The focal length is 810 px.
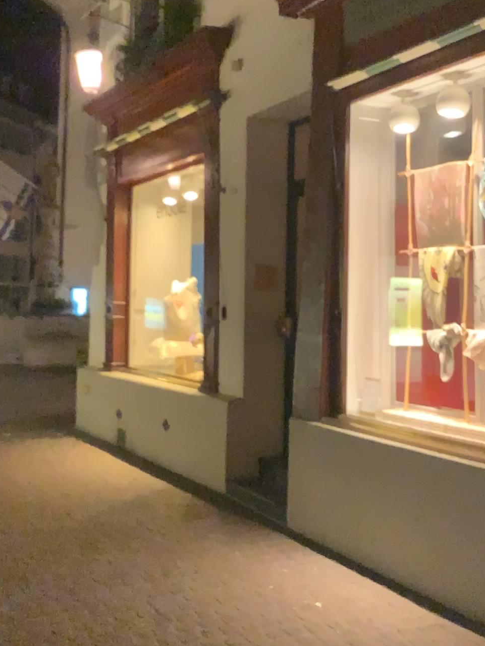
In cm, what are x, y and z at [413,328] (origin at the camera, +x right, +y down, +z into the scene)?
(102, 3, 493)

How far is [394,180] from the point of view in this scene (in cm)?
496

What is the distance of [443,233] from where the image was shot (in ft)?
15.3

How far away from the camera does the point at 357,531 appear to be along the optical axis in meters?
4.65

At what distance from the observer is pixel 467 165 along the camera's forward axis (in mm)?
4443

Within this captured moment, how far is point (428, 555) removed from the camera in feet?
13.6

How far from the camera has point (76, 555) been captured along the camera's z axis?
4.66m

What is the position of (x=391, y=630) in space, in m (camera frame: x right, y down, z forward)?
(0.65, 1.35, 3.75)

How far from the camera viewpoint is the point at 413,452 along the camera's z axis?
4.24 metres

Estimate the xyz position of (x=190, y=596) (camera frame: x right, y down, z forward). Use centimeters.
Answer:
(-26, 133, 409)

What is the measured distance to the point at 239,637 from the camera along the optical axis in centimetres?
365

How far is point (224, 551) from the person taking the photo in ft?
15.5
